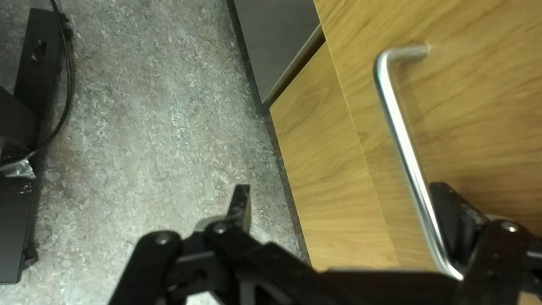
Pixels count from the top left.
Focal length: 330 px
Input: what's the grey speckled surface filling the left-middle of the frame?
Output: That's the floor.
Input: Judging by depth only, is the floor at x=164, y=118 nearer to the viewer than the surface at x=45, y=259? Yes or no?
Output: No.
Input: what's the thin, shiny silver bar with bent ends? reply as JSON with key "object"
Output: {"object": "handle"}
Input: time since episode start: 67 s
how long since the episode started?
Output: It's been 67 s since the episode started.
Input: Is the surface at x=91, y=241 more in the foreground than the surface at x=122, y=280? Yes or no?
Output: No.
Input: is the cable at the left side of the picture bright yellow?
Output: No, the cable on the left is black.
